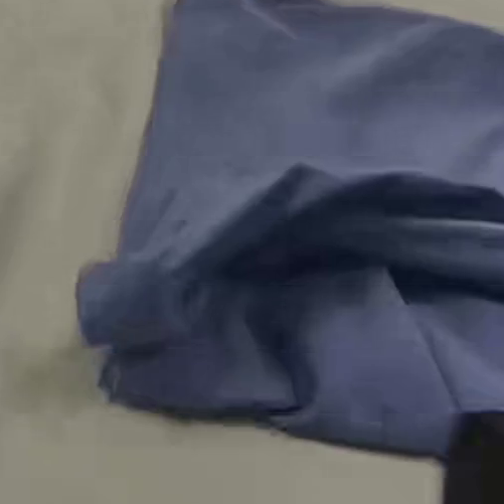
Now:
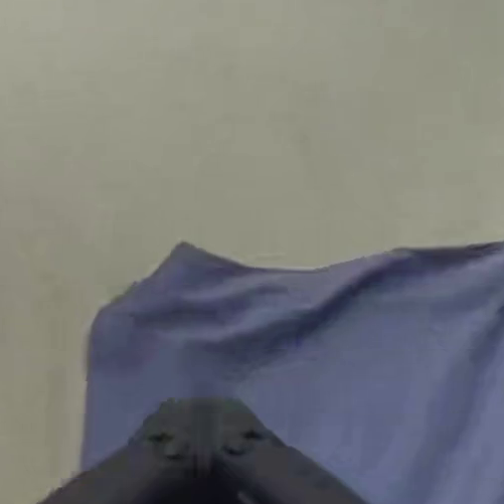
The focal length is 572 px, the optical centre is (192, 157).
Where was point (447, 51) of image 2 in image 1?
out of view
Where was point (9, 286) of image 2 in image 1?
[41, 25]
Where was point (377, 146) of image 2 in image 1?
out of view
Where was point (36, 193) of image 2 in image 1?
out of view
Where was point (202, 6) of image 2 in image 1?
out of view
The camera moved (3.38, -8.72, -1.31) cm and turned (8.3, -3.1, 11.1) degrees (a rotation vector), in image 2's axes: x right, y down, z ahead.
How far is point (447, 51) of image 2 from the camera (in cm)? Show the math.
In image 1: out of view, so can't triangulate
Depth by eye ≈ 54.0 cm
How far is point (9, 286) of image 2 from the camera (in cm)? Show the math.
In image 1: (41, 25)
Lens distortion: too large to triangulate
Depth by eye ≈ 31.8 cm
